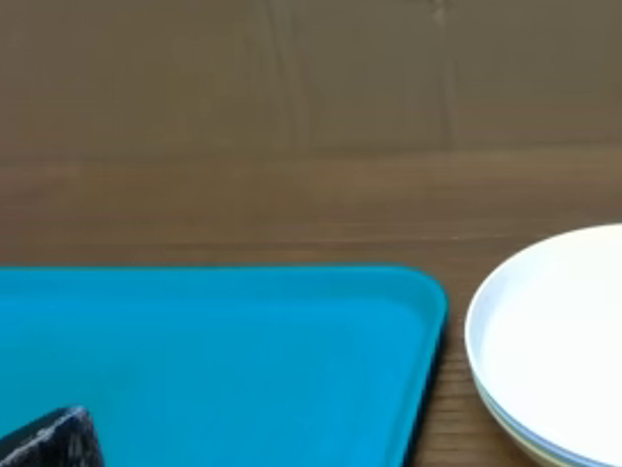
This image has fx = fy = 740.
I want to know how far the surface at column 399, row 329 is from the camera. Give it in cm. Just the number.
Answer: 42.9
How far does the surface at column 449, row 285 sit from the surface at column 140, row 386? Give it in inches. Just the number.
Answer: 7.4
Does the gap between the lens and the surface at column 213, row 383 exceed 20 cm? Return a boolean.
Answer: True
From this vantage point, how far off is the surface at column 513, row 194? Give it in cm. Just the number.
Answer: 54.9
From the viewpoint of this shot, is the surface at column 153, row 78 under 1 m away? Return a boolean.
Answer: True
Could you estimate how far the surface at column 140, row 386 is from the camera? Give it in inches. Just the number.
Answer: 17.4
